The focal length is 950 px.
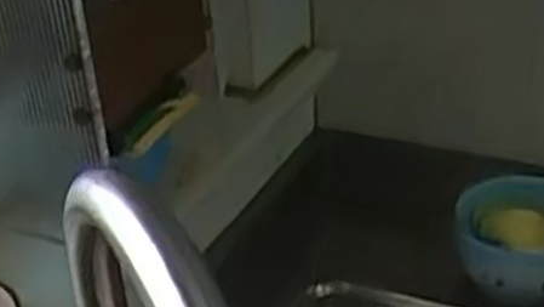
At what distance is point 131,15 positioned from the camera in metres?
0.74

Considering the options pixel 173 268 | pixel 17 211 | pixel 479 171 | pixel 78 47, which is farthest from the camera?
pixel 479 171

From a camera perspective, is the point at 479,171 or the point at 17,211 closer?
the point at 17,211

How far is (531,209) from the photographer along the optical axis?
2.627ft

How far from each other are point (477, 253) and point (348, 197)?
5.08 inches

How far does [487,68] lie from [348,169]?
0.756 feet

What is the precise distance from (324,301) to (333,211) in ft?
0.26

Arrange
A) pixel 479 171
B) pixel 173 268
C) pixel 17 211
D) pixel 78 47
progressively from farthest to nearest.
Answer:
pixel 479 171 → pixel 17 211 → pixel 78 47 → pixel 173 268

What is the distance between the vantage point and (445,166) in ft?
2.81

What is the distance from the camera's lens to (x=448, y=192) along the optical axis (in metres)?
0.83

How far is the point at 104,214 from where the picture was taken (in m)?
0.33

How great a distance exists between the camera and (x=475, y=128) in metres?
1.10

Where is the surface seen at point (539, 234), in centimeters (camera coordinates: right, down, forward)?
(22.8, 6.9, 80.7)

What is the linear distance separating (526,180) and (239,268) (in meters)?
0.26

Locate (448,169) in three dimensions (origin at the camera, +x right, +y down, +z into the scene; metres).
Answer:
(0.158, 0.014, 0.853)

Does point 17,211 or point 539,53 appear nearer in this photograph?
point 17,211

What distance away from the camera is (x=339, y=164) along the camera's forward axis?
827 millimetres

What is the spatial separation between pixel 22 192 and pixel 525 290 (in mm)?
399

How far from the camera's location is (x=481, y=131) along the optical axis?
1091 millimetres

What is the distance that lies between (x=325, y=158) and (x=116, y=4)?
218mm

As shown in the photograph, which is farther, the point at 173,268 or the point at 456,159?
the point at 456,159

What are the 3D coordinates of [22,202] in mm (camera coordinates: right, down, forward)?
(-173, 34, 659)

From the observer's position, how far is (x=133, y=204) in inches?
12.78
